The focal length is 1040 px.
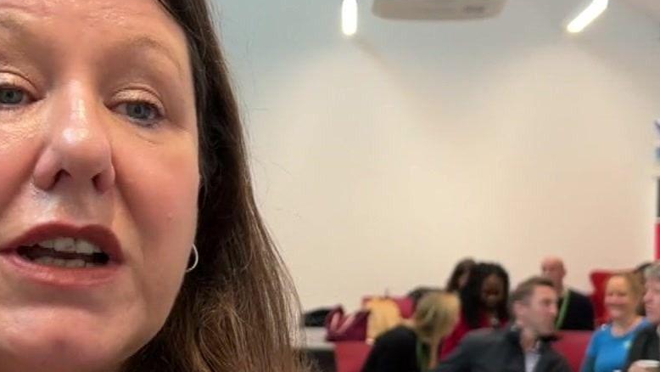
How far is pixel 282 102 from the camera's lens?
9.04m

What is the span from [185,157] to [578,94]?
8530 mm

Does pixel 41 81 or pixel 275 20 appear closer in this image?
pixel 41 81

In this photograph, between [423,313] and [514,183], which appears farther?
[514,183]

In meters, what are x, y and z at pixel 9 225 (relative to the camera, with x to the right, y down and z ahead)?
(-0.25, 0.03, 0.80)

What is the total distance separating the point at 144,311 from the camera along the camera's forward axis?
86 cm

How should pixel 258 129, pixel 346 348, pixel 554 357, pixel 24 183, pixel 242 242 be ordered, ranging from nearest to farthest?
pixel 24 183, pixel 242 242, pixel 554 357, pixel 346 348, pixel 258 129

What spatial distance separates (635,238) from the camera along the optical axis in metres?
9.07

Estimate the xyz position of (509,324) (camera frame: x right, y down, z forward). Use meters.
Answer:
(0.86, 0.67, 4.97)

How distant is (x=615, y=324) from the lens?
15.5 feet

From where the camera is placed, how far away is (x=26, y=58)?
33.0 inches

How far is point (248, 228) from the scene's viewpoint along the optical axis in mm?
1101

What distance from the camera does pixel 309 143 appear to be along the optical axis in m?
9.02

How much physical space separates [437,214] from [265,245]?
7.98 metres

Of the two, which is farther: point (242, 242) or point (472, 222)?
point (472, 222)

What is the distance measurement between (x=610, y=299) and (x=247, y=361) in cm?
378

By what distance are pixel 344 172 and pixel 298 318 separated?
25.8 feet

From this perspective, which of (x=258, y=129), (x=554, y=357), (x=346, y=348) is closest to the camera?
(x=554, y=357)

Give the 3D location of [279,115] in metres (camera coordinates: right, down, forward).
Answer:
(-0.44, -0.60, 9.04)

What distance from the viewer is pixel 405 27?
29.9 feet

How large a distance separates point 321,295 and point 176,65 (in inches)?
322

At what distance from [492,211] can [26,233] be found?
842 centimetres

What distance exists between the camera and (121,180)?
84 cm
